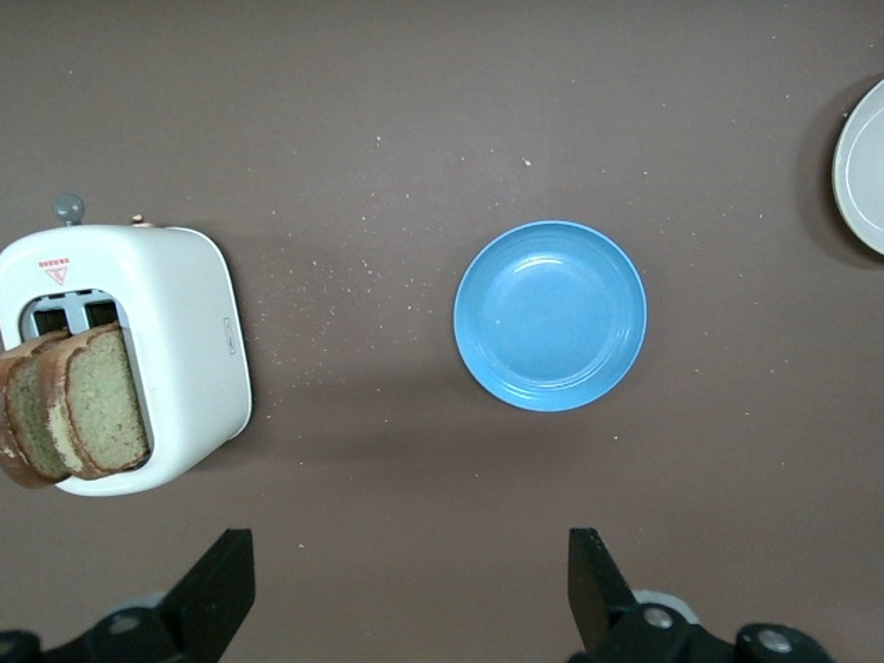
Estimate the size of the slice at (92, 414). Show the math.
True span ~ 10.3 cm
Opposite edges: (75, 336), (106, 475)
Span in the image = sqrt((106 - 75)**2 + (475 - 336)**2) = 142 px
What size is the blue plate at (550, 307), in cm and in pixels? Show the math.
True span ~ 19.6 cm
Opposite edges: (455, 316), (645, 316)
Span in the image = 645 - 455 = 190 px
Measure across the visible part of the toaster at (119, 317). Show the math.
True span ~ 24.2 cm
Opposite edges: (75, 197), (179, 475)
Span in the image = sqrt((179 - 75)**2 + (475 - 197)**2) = 297 px
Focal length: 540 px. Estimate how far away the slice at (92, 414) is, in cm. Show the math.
Depth = focal length * true span / span in the image = 540 * 10.3 / 142 = 39.2 cm
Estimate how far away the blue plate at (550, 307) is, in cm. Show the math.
Depth = focal length * true span / span in the image = 540 * 19.6 / 190 = 55.7 cm
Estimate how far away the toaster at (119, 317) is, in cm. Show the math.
Depth = focal length * true span / span in the image = 540 * 24.2 / 297 = 44.0 cm
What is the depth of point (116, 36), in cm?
53.6
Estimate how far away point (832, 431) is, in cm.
59.1
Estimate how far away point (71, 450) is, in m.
0.363
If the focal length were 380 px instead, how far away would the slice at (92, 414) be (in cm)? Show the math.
Depth = focal length * true span / span in the image = 380 * 10.3 / 142 = 27.6 cm
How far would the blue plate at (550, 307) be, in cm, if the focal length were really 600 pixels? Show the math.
Depth = focal length * true span / span in the image = 600 * 19.6 / 190 = 61.9 cm
